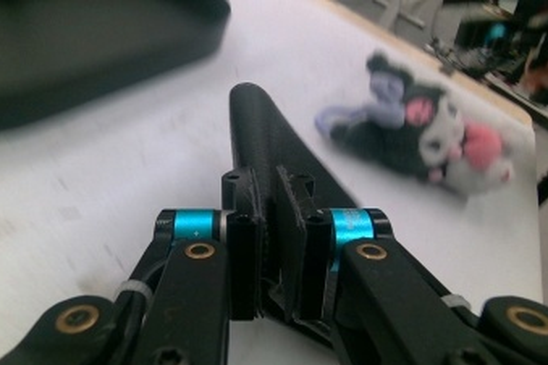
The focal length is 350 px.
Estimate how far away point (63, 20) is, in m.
0.269
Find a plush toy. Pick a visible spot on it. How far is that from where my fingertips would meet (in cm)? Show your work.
Where the fingertips would meet: at (264, 213), depth ≈ 11.2 cm
Plush toy: at (408, 131), depth ≈ 25.4 cm
Forward = object depth - fingertip depth = 25.4 - 11.2 = 14.2 cm
Right of the fingertips ≈ 11.8 cm
Down from the fingertips ≈ -5.1 cm
Straight-line distance = √(forward² + right² + down²) = √(14.2² + 11.8² + (-5.1)²) = 19.2 cm
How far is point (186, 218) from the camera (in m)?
0.090
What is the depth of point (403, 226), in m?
0.242
